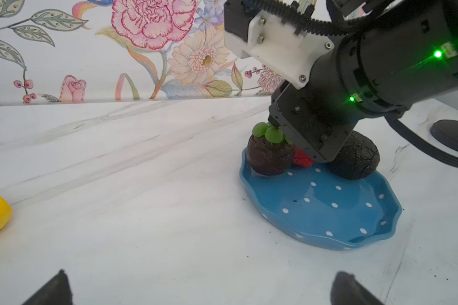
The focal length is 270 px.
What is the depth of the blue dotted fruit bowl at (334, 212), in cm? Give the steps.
True size ≈ 17.0 cm
Edges: (247, 192), (398, 218)
Size in pixels = √((398 − 247)² + (218 − 192)²) = 153 px
Depth = focal length × true size / size in pixels = 270 × 17.0 / 153 = 30.0 cm
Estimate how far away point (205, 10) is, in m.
0.517
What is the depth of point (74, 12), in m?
0.467
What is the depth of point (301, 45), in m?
0.217
